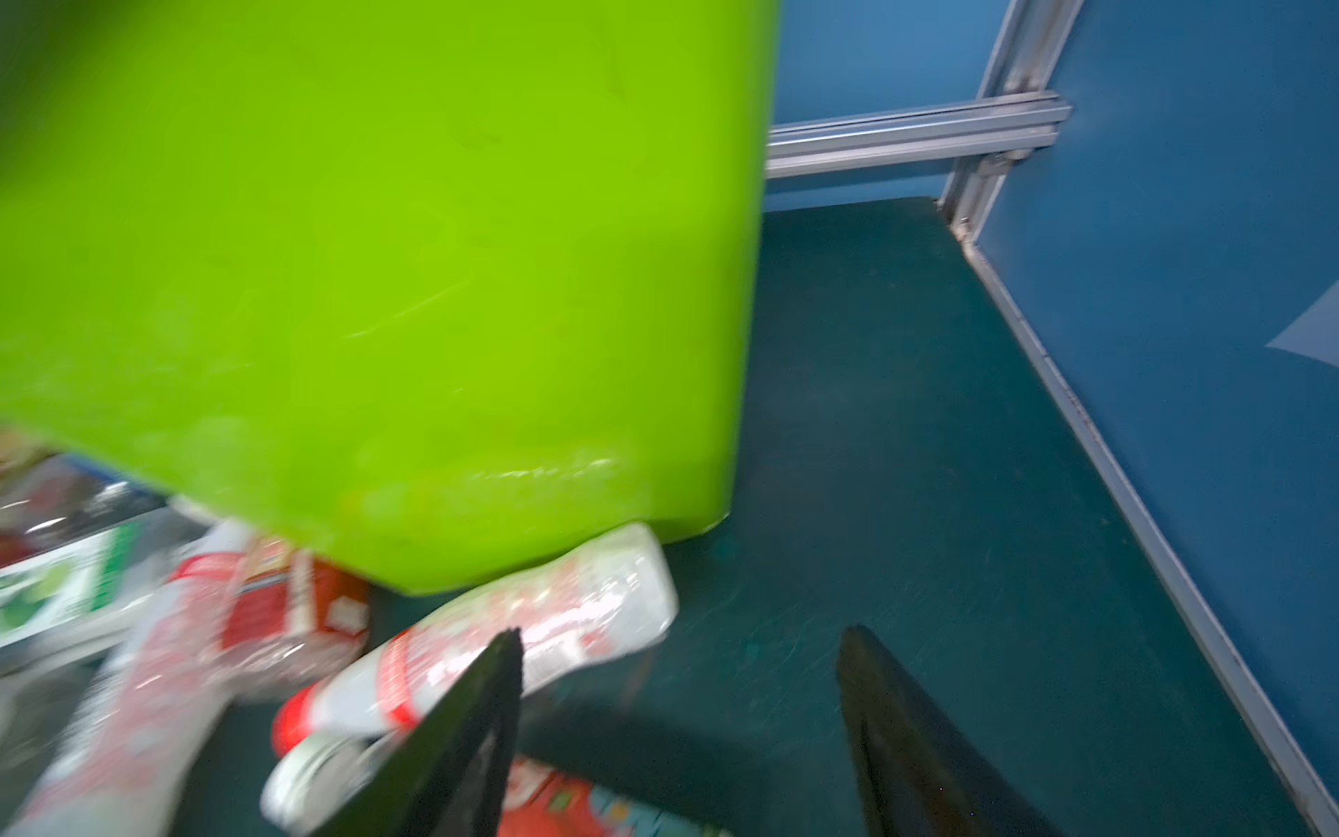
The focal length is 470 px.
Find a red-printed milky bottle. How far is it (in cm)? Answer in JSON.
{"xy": [593, 605], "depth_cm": 22.3}
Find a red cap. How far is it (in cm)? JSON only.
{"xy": [290, 730], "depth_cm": 23.7}
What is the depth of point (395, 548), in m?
0.238
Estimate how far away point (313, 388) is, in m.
0.135
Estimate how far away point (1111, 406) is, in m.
0.334
